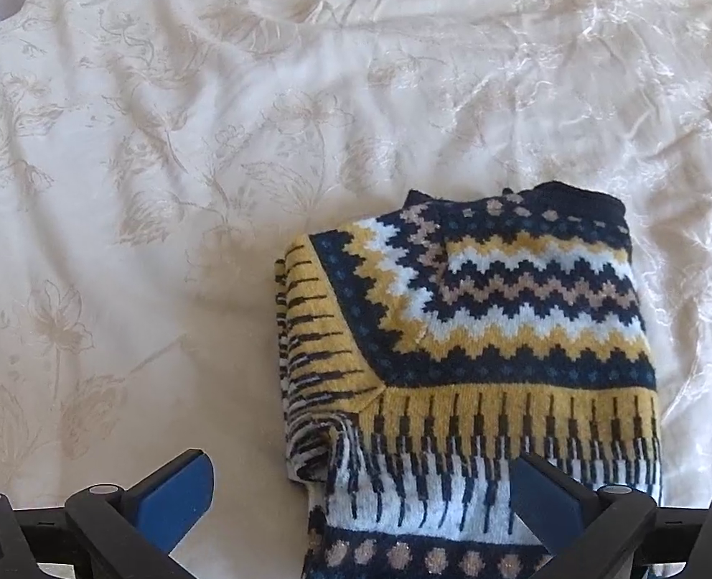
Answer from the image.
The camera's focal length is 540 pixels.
Between the point at <555, 266> and the point at <151, 57>, the one that lies farther from the camera is the point at <151, 57>.
In terms of distance to the camera, between the point at <650, 210> and the point at <647, 16> the larger belongs to the point at <647, 16>.
The camera is separated from the point at <708, 1> by 0.709 m.
The estimated depth of the point at <8, 213> from the camera is 0.367 m.
The camera sees the point at <442, 437> at a depth of 0.247 m.
The estimated distance from the point at <708, 1> to the point at <442, 437> is 0.969 m.
The distance from the point at <647, 16> to the point at <555, 266> is 0.578 m.
